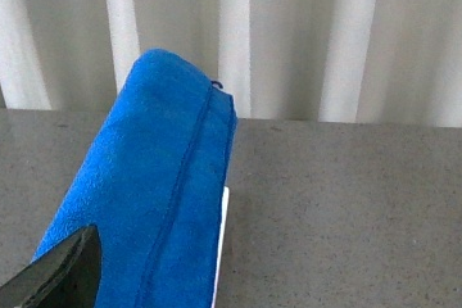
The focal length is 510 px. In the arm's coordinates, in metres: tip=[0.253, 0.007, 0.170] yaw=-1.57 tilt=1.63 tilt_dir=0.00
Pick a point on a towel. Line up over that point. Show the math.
Towel: at (148, 209)
Going straight down, the gripper lands: below the image
Error right in the image: about -0.074 m
Error up in the image: about 0.191 m
Image right, in the arm's axes = (cos(yaw), sin(yaw)) = (cos(-1.57), sin(-1.57)) = (0.001, -1.000)
Image up, in the arm's axes = (-sin(yaw), cos(yaw)) = (1.000, 0.001)
Move = error right * image right + error up * image up = -0.074 * (0.001, -1.000) + 0.191 * (1.000, 0.001) = (0.191, 0.074) m
Target = tip + move = (0.253, 0.007) + (0.191, 0.074) = (0.444, 0.081) m
Distance to move = sqrt(0.191^2 + 0.074^2) = 0.205 m
Lined up already (within 0.02 m)? 0.205 >= 0.02, so no
